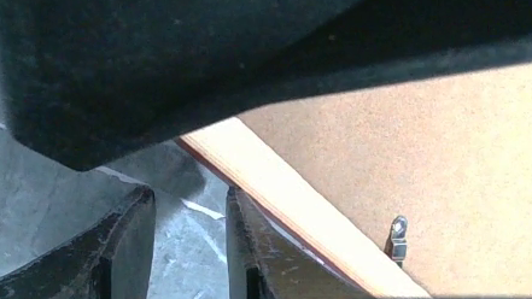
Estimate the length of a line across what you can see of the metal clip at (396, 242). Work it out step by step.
Actual size ≈ 1.7 cm
Edges: (396, 217), (396, 263)
Size in the image = 263 - 217 = 46 px
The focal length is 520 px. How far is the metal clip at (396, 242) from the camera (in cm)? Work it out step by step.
Distance from the camera = focal length · actual size / size in the image = 520 · 1.7 / 46 = 19.2 cm
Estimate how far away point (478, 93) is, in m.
0.202
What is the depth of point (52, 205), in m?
0.140
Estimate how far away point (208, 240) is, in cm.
16.6
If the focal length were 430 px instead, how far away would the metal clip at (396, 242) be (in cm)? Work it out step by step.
Distance from the camera = focal length · actual size / size in the image = 430 · 1.7 / 46 = 15.9 cm
